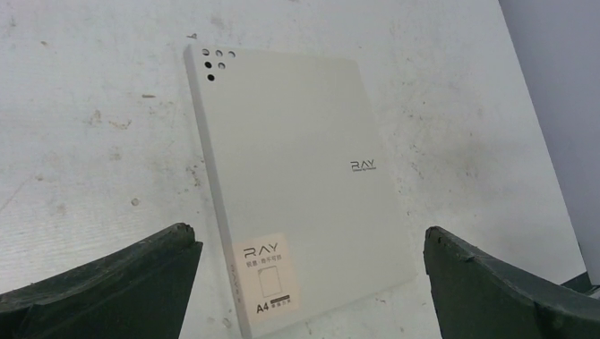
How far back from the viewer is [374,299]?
45.6 cm

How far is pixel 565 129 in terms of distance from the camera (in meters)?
0.75

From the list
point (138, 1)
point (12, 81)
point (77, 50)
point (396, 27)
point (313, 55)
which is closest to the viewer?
point (12, 81)

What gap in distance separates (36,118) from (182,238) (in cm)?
29.8

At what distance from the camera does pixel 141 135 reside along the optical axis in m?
0.39

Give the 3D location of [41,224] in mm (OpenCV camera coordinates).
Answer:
(-215, 47, 331)

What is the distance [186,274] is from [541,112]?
0.86 m

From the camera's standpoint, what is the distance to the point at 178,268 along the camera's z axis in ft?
0.43

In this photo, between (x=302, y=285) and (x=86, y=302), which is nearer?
(x=86, y=302)

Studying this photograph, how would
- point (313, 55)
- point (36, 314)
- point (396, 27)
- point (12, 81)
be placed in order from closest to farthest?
point (36, 314), point (12, 81), point (313, 55), point (396, 27)

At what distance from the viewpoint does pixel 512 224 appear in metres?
0.62

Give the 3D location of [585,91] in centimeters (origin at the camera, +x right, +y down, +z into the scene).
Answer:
(54.6, -15.0, 71.2)

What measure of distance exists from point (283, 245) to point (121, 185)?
0.556ft

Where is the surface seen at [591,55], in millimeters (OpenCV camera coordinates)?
(548, -216, 702)

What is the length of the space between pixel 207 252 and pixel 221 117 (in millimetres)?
142

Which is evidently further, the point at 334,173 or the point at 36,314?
the point at 334,173

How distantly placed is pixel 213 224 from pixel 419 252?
27.4cm

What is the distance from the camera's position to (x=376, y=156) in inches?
20.33

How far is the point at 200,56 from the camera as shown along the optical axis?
0.43 metres

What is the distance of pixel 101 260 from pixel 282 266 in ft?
1.03

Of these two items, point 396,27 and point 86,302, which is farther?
point 396,27

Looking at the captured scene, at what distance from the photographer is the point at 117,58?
401 millimetres

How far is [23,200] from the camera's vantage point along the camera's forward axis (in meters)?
0.33
